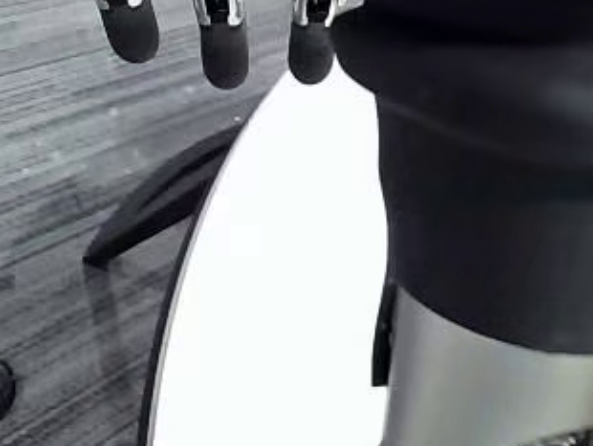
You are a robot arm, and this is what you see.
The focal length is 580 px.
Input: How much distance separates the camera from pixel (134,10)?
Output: 169 mm
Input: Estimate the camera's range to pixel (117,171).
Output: 676 mm
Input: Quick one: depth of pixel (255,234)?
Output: 306 mm
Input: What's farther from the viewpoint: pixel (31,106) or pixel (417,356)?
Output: pixel (31,106)
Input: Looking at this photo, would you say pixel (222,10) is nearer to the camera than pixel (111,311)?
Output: yep
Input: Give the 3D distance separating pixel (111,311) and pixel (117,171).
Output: 155 mm
